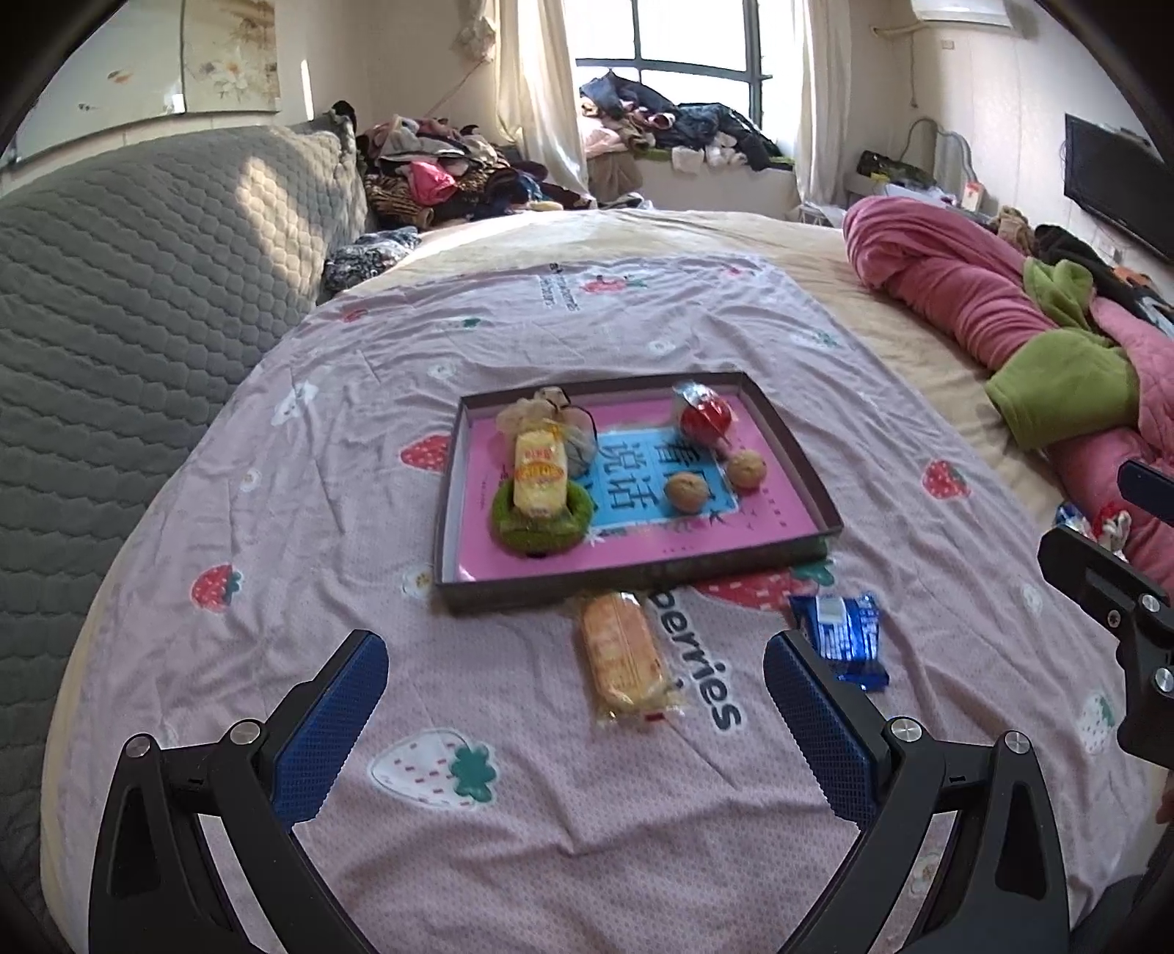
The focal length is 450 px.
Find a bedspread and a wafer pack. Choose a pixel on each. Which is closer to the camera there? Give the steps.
Bedspread: at (514, 845), depth: about 18.8 cm
Wafer pack: at (623, 654), depth: about 25.5 cm
Compare the depths: 18.8 < 25.5
Closer to the camera: bedspread
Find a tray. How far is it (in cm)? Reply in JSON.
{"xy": [799, 481], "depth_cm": 36.5}
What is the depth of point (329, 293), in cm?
98.1
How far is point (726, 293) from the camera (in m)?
0.672
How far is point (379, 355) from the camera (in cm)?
58.2
